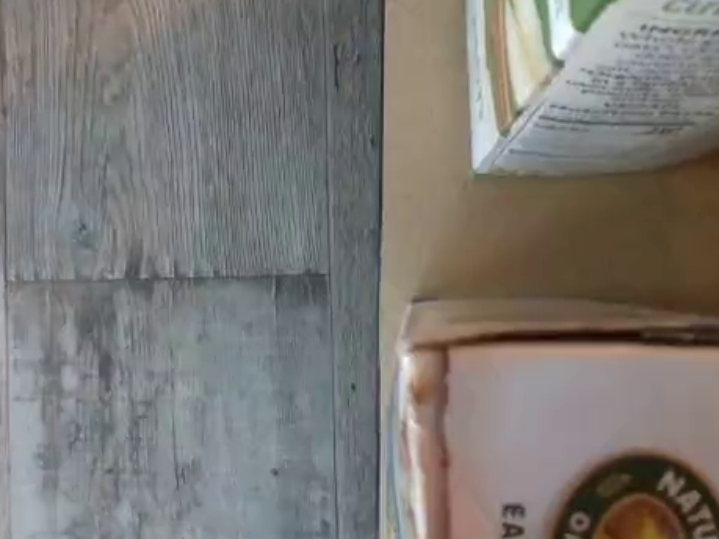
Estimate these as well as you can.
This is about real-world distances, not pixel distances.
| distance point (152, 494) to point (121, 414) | 3.5 cm |
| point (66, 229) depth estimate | 39.3 cm |
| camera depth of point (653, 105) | 17.6 cm |
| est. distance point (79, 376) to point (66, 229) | 6.0 cm |
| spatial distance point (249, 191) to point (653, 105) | 23.6 cm |
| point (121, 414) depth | 39.0 cm |
